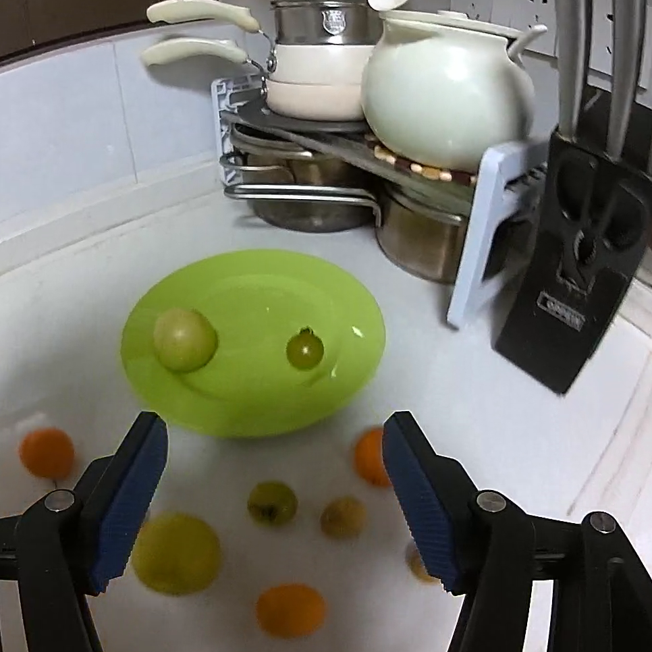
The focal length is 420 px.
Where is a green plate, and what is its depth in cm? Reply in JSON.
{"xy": [255, 296], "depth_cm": 39.5}
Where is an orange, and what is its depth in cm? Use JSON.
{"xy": [45, 452], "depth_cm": 23.6}
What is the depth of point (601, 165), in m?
0.181
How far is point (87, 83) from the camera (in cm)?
42.2
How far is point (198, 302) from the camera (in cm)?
39.1
